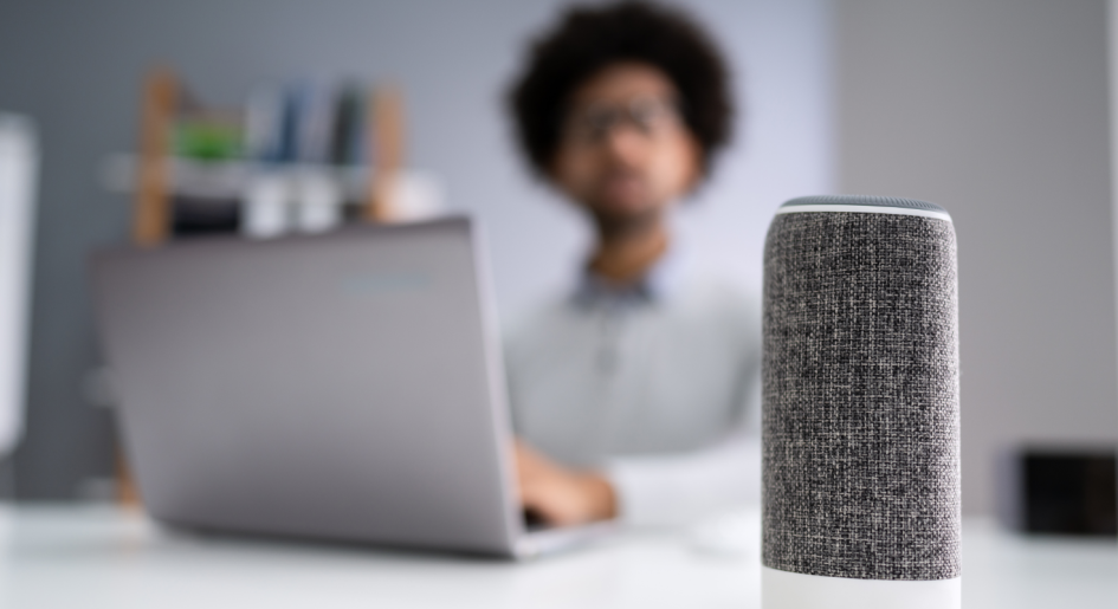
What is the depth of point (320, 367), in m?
0.660
